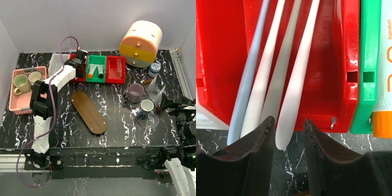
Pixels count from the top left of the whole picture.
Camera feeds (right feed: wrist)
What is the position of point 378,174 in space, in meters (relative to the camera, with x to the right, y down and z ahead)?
(0.015, 0.013, 0.031)

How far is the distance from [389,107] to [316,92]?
0.084 m

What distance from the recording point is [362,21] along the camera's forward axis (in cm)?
10.8

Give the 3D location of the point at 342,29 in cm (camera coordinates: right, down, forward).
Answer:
(3.1, -4.3, 11.1)

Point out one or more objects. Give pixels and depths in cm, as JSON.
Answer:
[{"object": "red bin", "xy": [219, 61], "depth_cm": 14.7}, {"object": "toothbrush", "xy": [295, 81], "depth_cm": 14.7}]

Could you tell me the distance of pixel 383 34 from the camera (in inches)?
5.15

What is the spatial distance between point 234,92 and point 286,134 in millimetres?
66

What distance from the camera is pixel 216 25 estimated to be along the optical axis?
14.1 cm

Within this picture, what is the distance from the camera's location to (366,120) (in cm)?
14.0

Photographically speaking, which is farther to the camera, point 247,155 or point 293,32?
point 293,32

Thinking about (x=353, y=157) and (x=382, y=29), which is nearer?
(x=353, y=157)

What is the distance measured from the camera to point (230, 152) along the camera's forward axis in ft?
0.237

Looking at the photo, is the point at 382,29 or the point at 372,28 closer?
the point at 372,28

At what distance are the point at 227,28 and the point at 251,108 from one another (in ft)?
0.246

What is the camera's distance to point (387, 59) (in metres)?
0.126

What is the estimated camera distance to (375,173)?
31mm

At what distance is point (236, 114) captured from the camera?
15.3cm

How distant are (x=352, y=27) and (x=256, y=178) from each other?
9.8cm
